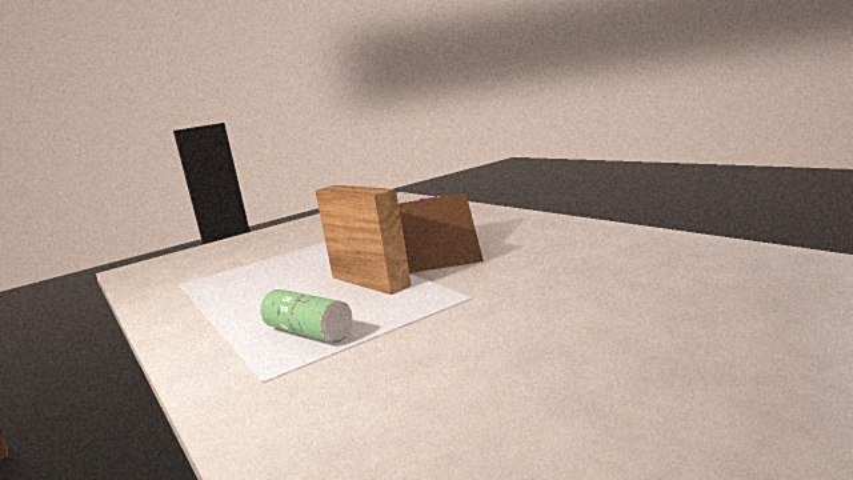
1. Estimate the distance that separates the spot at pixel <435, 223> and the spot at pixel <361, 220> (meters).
0.193
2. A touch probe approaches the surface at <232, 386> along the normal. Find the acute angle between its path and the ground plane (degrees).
90
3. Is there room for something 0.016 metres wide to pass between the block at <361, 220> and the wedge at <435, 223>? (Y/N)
Y
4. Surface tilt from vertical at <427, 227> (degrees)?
58
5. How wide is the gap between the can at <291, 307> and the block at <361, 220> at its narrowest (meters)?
0.117
